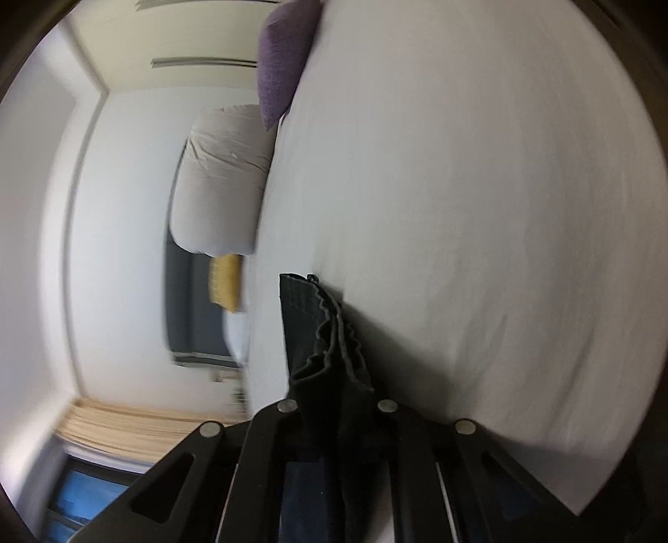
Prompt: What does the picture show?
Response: A sideways view from a gripper holding a piece of dark fabric over a bed with a pale cover, with several cushions and a window in the background.

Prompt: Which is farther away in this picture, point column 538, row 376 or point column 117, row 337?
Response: Point column 117, row 337

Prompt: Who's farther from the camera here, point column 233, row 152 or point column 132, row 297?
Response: Point column 132, row 297

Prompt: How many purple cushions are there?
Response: There is one purple cushion.

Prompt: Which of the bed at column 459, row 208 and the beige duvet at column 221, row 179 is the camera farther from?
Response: The beige duvet

